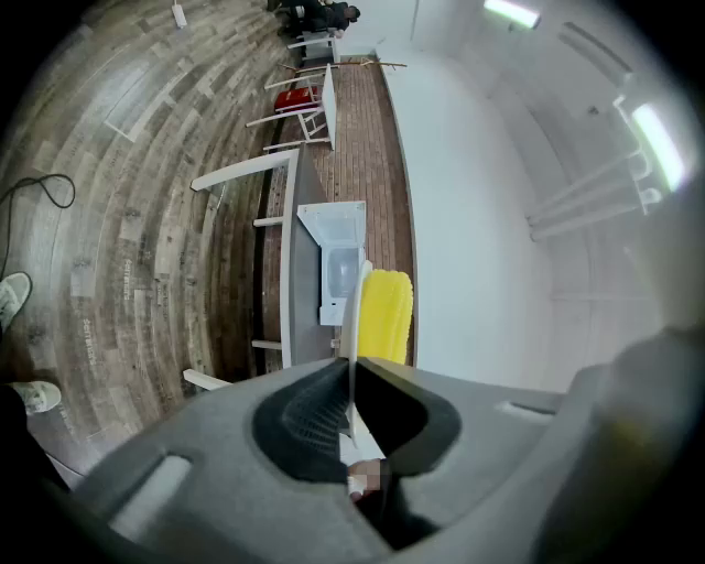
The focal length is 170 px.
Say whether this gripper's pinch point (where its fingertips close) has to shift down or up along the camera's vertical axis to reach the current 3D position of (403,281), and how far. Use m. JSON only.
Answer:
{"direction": "up", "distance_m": 0.052}

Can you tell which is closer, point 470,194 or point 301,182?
point 301,182

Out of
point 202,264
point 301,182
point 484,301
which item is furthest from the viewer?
point 484,301

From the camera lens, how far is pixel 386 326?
0.14 m

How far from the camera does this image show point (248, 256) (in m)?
1.32

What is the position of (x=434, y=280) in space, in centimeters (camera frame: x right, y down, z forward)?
(63.8, 0.0, 122.3)

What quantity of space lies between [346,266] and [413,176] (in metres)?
1.05

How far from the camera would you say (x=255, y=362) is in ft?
4.35

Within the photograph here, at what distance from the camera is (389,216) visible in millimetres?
1397

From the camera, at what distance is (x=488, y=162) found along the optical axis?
4.070ft

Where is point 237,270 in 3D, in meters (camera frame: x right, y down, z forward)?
(-0.932, -0.080, 1.182)

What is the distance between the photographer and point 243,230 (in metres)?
1.24

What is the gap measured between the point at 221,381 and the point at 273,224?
129.3 centimetres

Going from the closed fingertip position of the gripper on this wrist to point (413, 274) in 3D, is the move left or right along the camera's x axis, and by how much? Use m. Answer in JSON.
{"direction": "right", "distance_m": 0.505}

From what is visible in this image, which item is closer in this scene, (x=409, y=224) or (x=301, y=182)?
(x=301, y=182)

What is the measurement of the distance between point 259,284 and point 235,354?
62.9 cm

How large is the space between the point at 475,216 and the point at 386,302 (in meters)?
1.62

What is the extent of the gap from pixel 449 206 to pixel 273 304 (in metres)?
1.76

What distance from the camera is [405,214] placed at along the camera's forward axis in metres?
1.39

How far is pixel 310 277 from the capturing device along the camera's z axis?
2.523 ft

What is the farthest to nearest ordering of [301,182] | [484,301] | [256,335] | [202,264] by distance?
[256,335] → [484,301] → [202,264] → [301,182]

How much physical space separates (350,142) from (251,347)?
2245 millimetres

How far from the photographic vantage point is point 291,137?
1.44 metres

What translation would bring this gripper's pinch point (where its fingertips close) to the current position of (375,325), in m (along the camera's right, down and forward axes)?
(0.011, -0.015, 0.026)

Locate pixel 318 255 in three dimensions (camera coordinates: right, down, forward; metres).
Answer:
(-0.189, -0.141, 0.904)

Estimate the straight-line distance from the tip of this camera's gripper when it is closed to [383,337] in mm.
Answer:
32

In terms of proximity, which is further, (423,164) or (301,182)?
(423,164)
